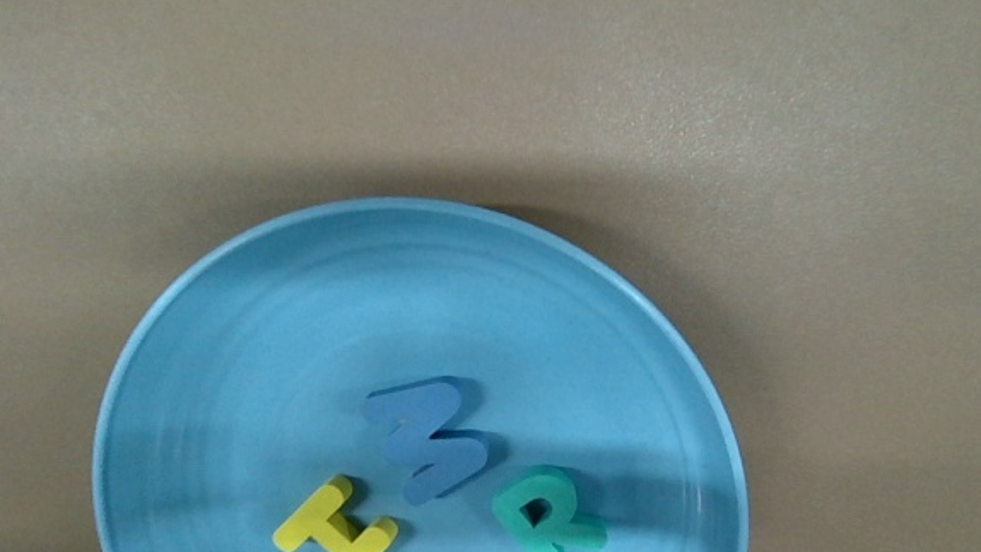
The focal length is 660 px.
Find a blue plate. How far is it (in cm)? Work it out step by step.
Location: (335, 303)
Opposite edges: (94, 472), (742, 472)
Apparent size = 742 − 94 = 648 px
Actual size ≈ 19.2 cm
Distance = focal length × actual size ÷ apparent size = 660 × 19.2 ÷ 648 = 19.6 cm
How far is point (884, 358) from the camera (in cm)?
20.2
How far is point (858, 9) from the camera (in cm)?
18.1
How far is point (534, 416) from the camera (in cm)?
20.9
